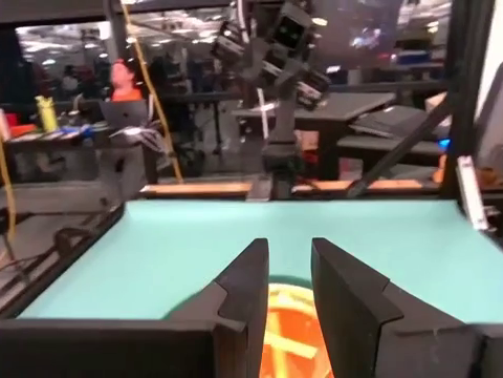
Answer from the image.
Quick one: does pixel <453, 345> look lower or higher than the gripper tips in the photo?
Pixel <453, 345> is lower in the photo.
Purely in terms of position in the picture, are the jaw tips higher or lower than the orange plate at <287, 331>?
In the picture, the jaw tips appear higher than the orange plate at <287, 331>.
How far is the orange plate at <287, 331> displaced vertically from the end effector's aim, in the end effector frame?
Relative to where the jaws point in the wrist view, the orange plate at <287, 331> is 22.1 centimetres down.
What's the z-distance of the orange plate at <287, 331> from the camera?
In this image, the depth of the orange plate at <287, 331> is roughly 38.1 centimetres.
